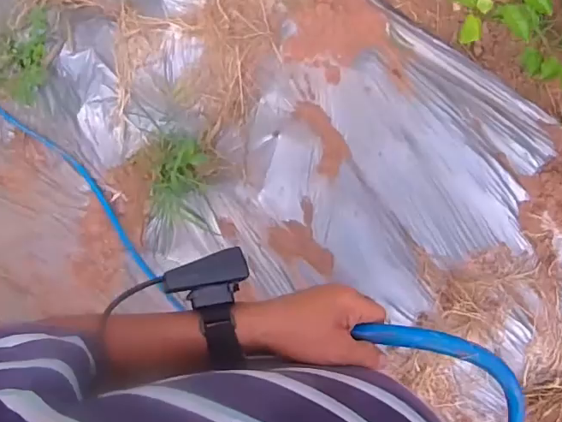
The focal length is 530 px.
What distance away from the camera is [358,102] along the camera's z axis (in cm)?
141.0

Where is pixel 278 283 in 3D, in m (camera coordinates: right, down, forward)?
(-0.004, 0.188, 1.361)

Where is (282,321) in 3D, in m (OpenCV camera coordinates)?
(0.003, 0.092, 0.433)

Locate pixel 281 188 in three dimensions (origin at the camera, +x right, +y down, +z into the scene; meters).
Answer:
(0.001, -0.060, 1.411)

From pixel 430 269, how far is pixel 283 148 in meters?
0.510

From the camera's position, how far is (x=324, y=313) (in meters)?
0.449

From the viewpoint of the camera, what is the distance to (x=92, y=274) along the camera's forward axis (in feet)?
4.776

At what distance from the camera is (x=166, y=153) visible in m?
1.436

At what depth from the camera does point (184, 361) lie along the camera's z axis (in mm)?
413

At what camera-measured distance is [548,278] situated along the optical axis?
1290 millimetres

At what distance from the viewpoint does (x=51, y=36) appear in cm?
153.9

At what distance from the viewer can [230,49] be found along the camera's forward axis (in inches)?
57.90

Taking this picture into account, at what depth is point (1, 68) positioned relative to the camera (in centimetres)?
154.5
